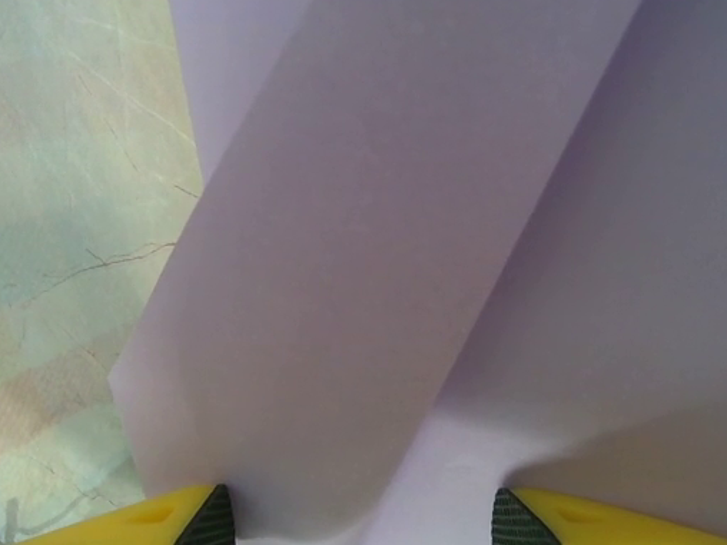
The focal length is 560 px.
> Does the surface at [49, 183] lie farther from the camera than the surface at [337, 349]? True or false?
True.
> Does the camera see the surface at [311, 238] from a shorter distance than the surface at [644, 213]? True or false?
False.
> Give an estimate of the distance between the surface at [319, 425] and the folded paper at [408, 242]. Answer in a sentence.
The vector from the surface at [319, 425] to the folded paper at [408, 242] has a length of 37 mm.
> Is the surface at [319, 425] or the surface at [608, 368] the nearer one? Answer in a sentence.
Looking at the surface at [319, 425] and the surface at [608, 368], the camera sits closer to the surface at [608, 368].
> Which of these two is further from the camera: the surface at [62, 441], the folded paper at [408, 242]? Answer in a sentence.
Between the folded paper at [408, 242] and the surface at [62, 441], the one that lies farther from the camera is the surface at [62, 441].
